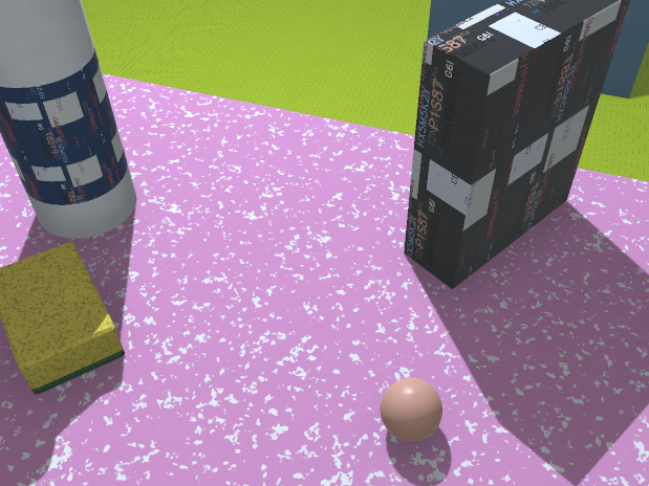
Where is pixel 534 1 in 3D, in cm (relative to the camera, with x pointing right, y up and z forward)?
(15.1, 17.5, 49.3)

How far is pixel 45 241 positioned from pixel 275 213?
20.2 cm

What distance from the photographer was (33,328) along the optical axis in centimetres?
51.2

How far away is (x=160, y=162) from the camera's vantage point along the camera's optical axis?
2.289 ft

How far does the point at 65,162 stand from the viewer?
1.860 feet

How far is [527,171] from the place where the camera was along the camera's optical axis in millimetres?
548

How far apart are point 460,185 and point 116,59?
7.002 feet

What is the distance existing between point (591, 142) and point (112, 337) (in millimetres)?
1840

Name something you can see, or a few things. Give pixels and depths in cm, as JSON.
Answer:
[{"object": "ball", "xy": [411, 410], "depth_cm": 45.3}, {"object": "box", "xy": [503, 124], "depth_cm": 47.5}, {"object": "sponge", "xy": [53, 317], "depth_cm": 51.8}]

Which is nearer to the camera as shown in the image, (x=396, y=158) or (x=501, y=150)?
(x=501, y=150)

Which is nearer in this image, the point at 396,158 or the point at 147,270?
the point at 147,270

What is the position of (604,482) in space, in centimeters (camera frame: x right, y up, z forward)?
(18.8, -16.1, 45.5)

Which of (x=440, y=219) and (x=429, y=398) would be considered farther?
(x=440, y=219)

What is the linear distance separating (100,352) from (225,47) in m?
2.074

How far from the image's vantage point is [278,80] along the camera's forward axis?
2295 millimetres

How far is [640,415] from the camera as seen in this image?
48.9 cm

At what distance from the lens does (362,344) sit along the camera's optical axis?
1.769ft

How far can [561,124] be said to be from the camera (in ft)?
1.780
